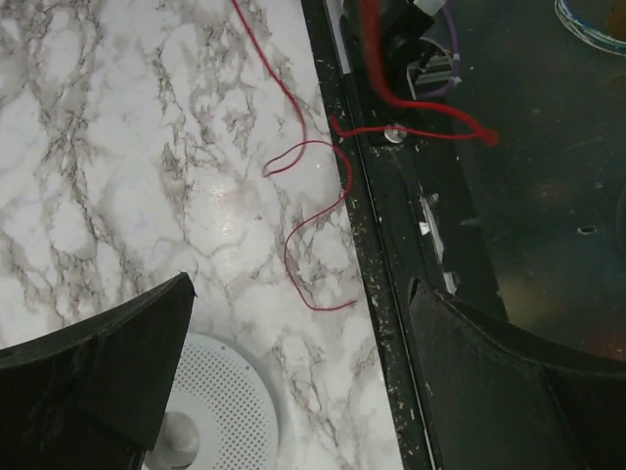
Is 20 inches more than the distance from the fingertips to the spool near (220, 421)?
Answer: yes
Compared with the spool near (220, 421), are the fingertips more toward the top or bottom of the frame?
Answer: top
